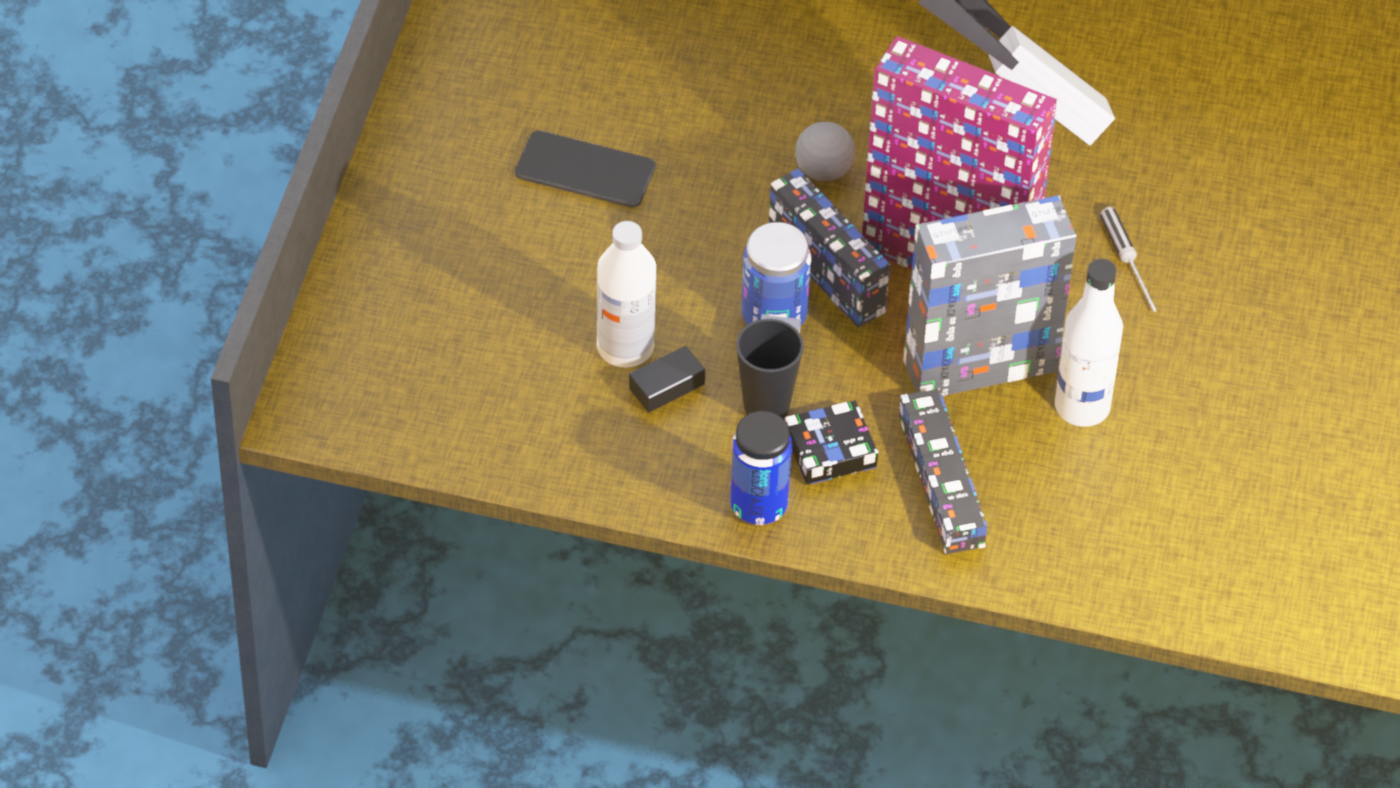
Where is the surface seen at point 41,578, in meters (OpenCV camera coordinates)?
(-0.794, 0.223, 5.558)

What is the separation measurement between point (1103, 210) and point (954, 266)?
0.376 meters

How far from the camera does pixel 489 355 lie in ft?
16.395

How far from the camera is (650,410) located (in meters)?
4.952

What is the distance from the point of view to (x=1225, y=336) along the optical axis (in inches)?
198.24

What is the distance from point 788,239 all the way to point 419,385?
428 mm

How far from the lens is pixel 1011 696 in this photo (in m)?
5.486

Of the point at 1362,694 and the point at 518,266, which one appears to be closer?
the point at 1362,694

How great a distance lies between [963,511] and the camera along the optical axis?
4.836m

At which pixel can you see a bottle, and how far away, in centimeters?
(626, 299), 489.7 centimeters

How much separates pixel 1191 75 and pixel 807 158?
0.478 m

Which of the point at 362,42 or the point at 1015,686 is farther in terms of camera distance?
the point at 1015,686

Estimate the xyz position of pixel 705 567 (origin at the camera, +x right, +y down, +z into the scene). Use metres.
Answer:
(0.007, 0.210, 5.590)

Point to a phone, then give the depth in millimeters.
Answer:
[585, 168], 5149 millimeters

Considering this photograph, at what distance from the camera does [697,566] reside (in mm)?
5590

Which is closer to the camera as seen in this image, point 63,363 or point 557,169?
point 557,169

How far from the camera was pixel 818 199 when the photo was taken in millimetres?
5028

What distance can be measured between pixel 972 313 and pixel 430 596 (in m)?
0.974

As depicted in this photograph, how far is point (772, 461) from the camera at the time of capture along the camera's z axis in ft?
15.683
